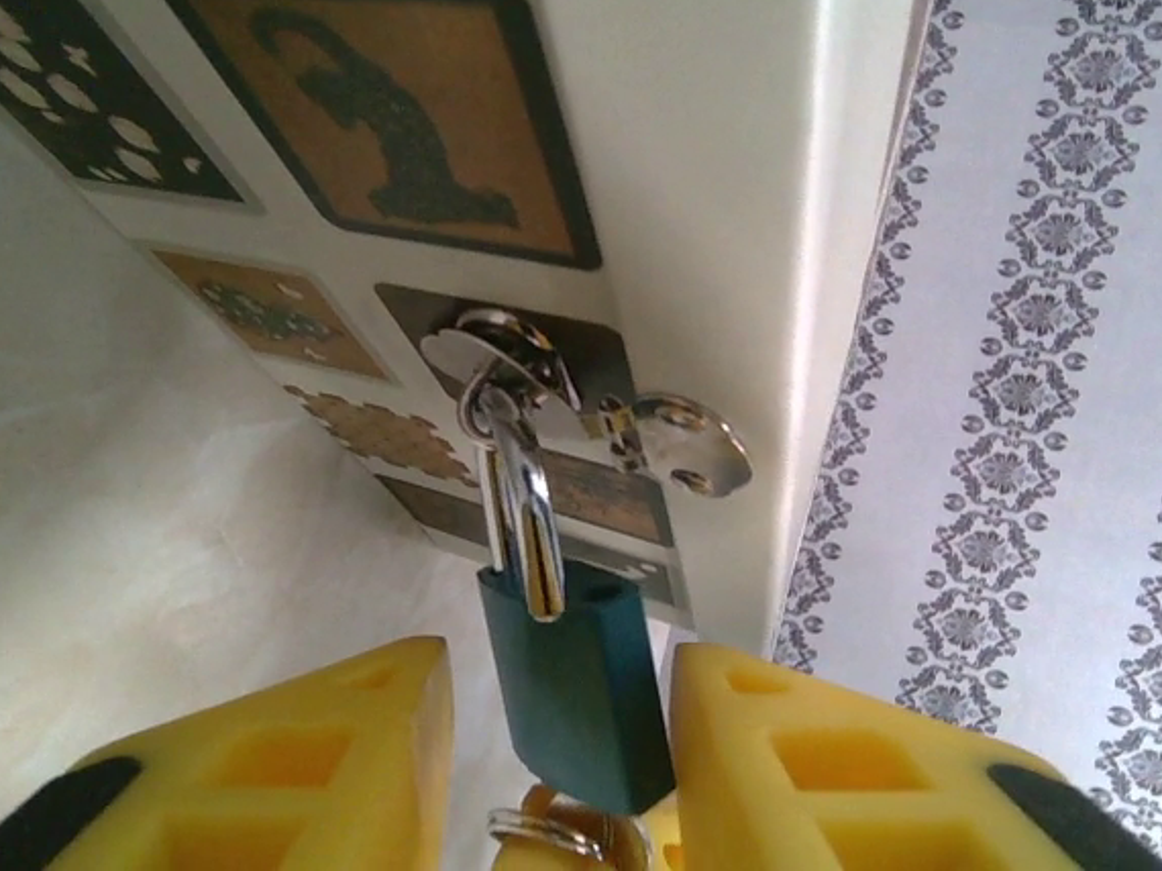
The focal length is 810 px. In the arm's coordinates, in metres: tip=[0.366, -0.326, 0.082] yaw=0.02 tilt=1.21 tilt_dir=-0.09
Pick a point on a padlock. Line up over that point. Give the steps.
Padlock: at (569, 678)
Going straight down, the gripper lands at: (562, 680)
Gap right in the image ≈ -0.003 m
Gap up in the image ≈ 0.005 m
Image right, in the arm's axes = (cos(yaw), sin(yaw)) = (cos(0.02), sin(0.02)) = (1.000, 0.020)
Image up, in the arm's axes = (-sin(yaw), cos(yaw)) = (-0.020, 1.000)
Move = gap right × image right + gap up × image up = -0.003 × (1.000, 0.020) + 0.005 × (-0.020, 1.000) = (-0.003, 0.005) m
Target = tip + move = (0.366, -0.326) + (-0.003, 0.005) = (0.363, -0.321) m
Distance to move = √((-0.003)² + 0.005²) = 0.006 m
Already lined up (within 0.02 m)? 0.006 < 0.02, so yes
